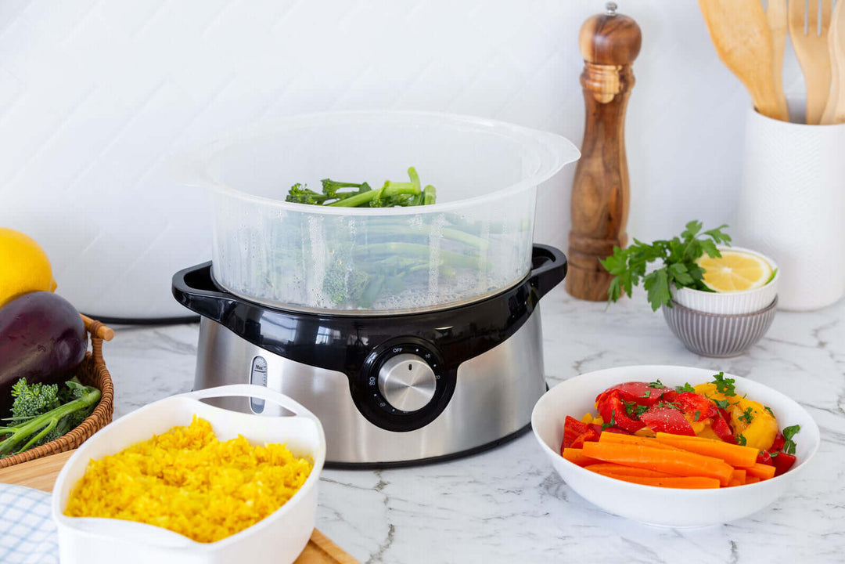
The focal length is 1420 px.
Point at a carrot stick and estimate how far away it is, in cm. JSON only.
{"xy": [660, 460], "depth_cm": 106.9}
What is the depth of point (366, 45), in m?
1.381
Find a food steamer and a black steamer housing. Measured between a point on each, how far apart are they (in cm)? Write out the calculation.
Food steamer: pixel (407, 265), depth ≈ 111.8 cm
Black steamer housing: pixel (382, 366), depth ≈ 110.6 cm
Difference across the image ≈ 8.1 cm
Depth difference = 111.8 − 110.6 = 1.2 cm
Straight-line distance = √(difference across the image² + depth difference²) = √(8.1² + 1.2²) = 8.2 cm
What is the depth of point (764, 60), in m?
1.422
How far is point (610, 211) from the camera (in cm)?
145.7
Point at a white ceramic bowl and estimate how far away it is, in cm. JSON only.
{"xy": [651, 496], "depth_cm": 104.0}
